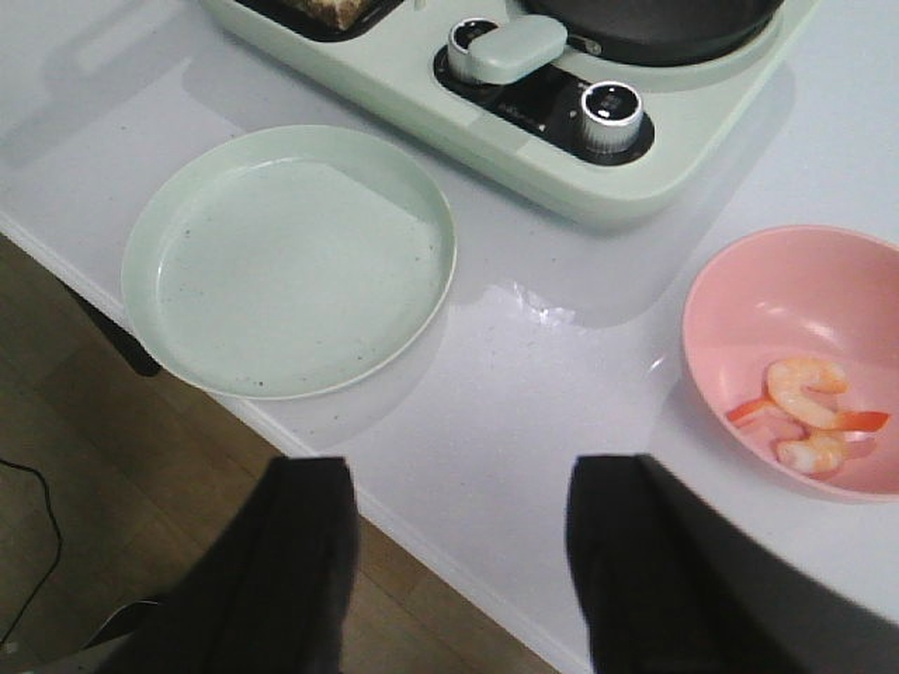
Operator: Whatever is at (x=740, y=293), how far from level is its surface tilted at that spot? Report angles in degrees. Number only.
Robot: 59
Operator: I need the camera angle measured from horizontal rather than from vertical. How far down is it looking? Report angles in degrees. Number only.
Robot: 62
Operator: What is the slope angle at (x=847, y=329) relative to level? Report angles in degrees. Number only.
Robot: 44
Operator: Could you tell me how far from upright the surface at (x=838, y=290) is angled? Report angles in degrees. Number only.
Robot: 30
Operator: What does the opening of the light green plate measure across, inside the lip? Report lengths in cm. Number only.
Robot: 18
